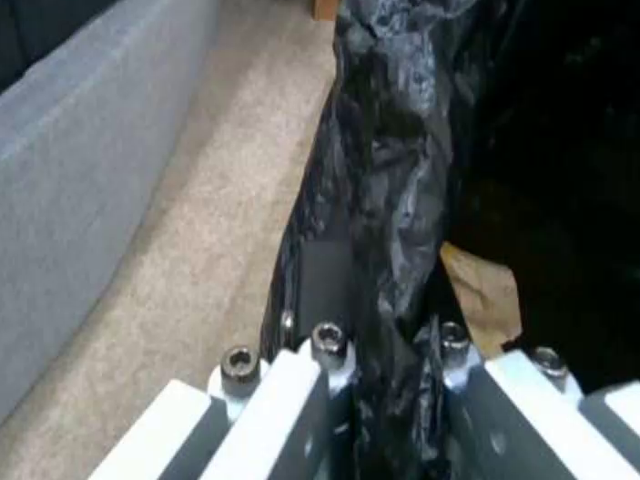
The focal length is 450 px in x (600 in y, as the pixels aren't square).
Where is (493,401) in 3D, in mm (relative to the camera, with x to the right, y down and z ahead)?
(33, 23, 84)

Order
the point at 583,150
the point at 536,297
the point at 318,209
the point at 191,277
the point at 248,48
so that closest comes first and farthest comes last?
the point at 318,209 → the point at 583,150 → the point at 536,297 → the point at 191,277 → the point at 248,48

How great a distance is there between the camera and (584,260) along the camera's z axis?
23.0 cm

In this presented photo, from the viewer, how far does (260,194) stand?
603mm

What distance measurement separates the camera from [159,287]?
486mm

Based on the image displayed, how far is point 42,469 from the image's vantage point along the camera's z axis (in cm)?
35.8

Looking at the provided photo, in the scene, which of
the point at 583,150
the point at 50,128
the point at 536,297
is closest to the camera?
the point at 583,150

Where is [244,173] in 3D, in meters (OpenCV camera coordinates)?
(-0.106, -0.071, 0.626)

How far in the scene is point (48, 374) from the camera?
0.405 m

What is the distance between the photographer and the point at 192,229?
1.793 ft

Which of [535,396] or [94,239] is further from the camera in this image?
[94,239]

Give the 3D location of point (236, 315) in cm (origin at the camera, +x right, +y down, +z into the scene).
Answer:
(-9.0, 6.0, 47.8)

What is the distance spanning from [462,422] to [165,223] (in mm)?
504

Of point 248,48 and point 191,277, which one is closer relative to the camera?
point 191,277

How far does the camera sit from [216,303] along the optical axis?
1.589ft

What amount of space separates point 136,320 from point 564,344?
0.388 m

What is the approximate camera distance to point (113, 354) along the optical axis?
42.9 centimetres

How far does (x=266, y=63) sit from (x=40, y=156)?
54.3 cm

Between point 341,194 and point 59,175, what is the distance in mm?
323

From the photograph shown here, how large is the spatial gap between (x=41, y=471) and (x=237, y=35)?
2.270ft

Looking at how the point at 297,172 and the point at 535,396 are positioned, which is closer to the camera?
the point at 535,396

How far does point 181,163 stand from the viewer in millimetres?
619

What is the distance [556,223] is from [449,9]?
0.515 feet
